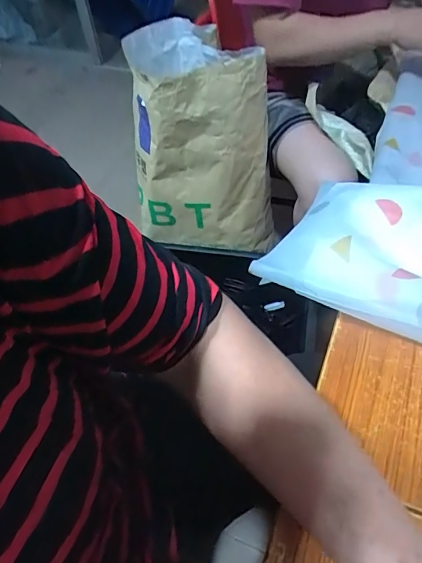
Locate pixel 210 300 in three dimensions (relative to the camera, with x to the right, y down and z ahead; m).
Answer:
(0.000, 0.014, 0.309)

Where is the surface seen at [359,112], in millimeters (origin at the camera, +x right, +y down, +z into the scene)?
(273, -310, 782)

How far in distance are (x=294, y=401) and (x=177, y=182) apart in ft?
1.918

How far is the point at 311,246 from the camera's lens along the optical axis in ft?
1.487

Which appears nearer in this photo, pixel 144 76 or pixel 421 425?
pixel 421 425

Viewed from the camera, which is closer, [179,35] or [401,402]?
[401,402]

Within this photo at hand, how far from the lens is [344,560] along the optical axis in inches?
9.27

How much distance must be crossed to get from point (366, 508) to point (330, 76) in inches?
28.09

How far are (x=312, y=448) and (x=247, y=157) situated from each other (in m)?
0.629

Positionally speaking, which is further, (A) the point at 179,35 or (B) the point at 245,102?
(A) the point at 179,35

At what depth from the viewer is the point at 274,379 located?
29.0 centimetres

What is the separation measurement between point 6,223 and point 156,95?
1.778 feet

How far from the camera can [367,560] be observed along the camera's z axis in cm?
22.5

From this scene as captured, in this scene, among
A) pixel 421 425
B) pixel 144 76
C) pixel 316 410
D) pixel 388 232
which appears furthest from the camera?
pixel 144 76

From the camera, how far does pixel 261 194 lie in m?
0.811

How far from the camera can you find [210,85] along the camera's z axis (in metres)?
0.683

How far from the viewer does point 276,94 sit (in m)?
0.841

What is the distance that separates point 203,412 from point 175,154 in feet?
1.775

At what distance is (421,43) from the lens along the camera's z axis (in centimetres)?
69.6

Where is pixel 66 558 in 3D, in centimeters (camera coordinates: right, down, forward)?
(-7.8, 15.0, 23.1)

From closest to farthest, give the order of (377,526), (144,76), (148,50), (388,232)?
(377,526) < (388,232) < (144,76) < (148,50)

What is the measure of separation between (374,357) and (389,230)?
0.488 ft

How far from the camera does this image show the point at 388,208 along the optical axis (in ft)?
1.555
